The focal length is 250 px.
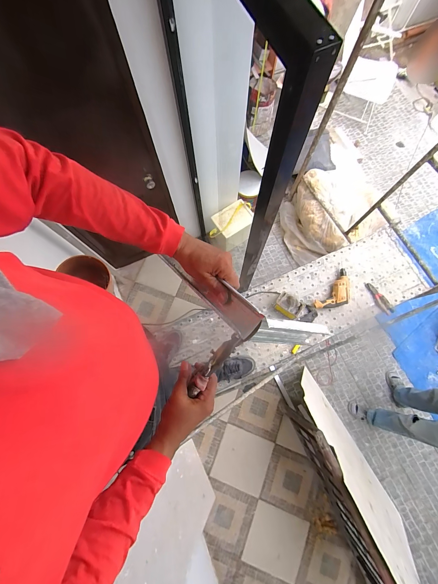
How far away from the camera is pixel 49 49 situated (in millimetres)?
1057

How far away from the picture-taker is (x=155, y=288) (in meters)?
2.421

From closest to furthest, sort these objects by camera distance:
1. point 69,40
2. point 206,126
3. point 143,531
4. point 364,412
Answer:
point 69,40
point 143,531
point 206,126
point 364,412

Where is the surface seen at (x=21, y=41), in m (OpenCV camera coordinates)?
(-0.807, -1.024, 1.033)

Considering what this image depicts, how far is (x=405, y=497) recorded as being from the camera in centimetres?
198.2

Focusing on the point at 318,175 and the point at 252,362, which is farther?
the point at 318,175

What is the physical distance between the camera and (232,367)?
1.362 metres

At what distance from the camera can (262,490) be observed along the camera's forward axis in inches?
79.30

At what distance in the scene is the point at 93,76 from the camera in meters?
1.139

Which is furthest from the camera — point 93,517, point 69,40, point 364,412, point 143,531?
point 364,412

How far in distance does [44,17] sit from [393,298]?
6.631 feet

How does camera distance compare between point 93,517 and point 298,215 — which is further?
point 298,215

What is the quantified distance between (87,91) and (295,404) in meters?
2.436

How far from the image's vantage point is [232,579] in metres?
1.861

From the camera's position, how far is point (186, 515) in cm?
155.9

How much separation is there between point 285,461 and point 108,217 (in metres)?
2.382

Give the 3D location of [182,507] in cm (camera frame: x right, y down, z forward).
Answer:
(-22.3, 133.1, 155.7)

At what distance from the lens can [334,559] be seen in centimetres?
192.7

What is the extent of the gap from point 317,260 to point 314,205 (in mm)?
907

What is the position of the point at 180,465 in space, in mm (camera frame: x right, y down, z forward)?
(-263, 1197, 1740)

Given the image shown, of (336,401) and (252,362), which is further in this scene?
(336,401)

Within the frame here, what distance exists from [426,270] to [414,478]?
1759 millimetres

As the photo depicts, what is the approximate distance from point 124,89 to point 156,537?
2.087 meters
